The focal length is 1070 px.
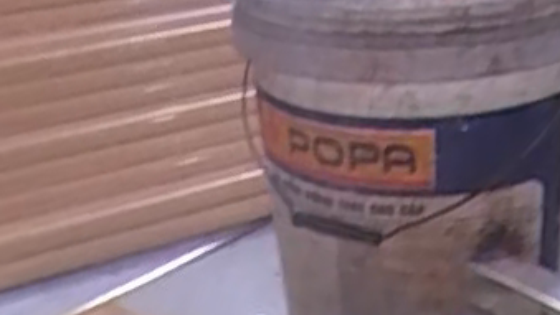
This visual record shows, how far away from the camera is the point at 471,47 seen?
760mm

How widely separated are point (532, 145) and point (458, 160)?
2.36 inches

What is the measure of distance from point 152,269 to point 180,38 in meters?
0.260

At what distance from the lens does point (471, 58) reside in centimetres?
74.7

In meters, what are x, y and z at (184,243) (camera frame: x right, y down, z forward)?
(-0.107, 0.096, 1.195)

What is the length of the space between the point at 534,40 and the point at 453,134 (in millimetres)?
97

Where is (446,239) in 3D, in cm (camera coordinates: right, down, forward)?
(12.8, 6.3, 81.7)

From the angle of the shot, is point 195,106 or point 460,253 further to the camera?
point 195,106

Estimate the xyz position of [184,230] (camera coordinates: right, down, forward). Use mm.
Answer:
(-109, 83, 1228)

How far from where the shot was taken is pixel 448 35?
0.752m

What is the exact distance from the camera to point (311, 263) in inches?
33.89

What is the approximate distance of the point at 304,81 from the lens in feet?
2.561

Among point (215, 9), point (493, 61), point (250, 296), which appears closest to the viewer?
point (493, 61)

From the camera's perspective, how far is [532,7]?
2.505ft

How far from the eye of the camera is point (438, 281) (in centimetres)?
81.1

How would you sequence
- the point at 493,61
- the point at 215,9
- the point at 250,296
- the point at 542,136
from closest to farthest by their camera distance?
the point at 493,61, the point at 542,136, the point at 250,296, the point at 215,9

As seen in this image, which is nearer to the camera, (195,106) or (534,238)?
(534,238)

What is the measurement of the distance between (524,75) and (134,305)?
0.527m

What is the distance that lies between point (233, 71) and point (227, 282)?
24.3 cm

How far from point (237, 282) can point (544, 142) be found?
0.410 metres

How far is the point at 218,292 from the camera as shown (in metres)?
1.107

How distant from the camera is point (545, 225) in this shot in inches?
33.88
